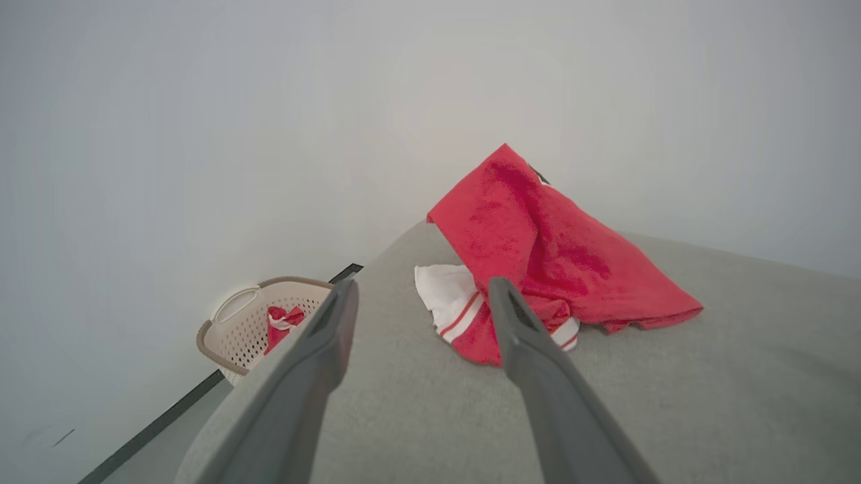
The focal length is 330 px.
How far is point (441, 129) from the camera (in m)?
0.699
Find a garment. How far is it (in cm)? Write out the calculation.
Pixel: (525, 237)
Edge pixels: (453, 188), (626, 326)
Size in pixels = sqrt((626 - 453)^2 + (326 - 188)^2) = 221 px
Actual size: about 19.1 cm
Depth = focal length * actual size / size in pixels = 330 * 19.1 / 221 = 28.5 cm
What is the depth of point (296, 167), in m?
0.767
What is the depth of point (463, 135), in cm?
68.3
